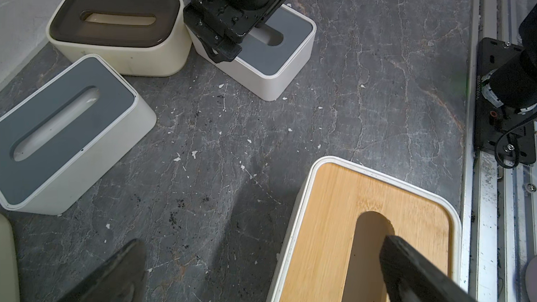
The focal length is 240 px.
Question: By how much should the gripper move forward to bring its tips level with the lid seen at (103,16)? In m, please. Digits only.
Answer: 0.343

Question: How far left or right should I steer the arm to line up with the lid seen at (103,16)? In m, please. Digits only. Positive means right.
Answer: -0.251

